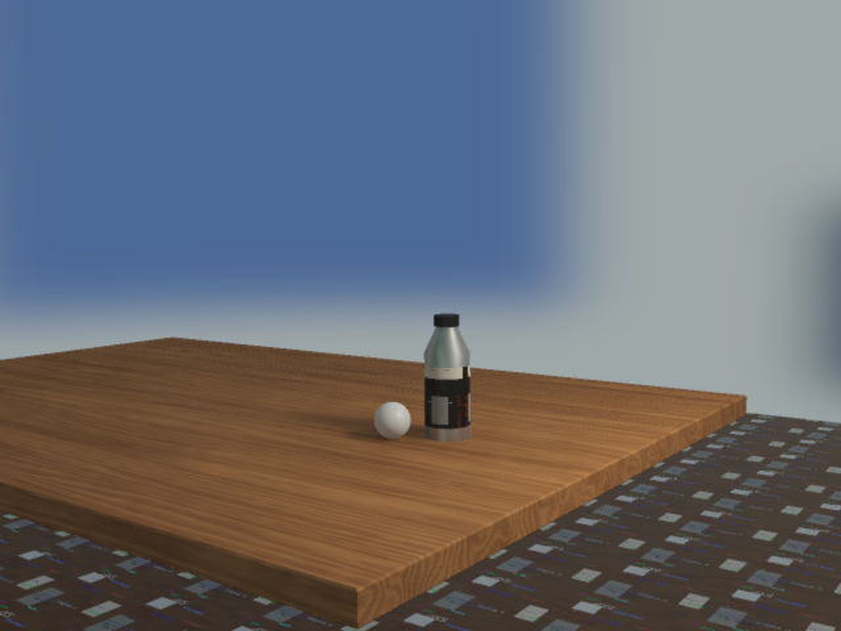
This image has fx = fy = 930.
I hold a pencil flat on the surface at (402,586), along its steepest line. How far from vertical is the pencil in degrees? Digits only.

0

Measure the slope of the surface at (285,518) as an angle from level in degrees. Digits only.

0

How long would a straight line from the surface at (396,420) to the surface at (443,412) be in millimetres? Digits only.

55

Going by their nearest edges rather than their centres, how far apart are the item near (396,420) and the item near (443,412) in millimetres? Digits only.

17

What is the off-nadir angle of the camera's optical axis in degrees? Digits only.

84

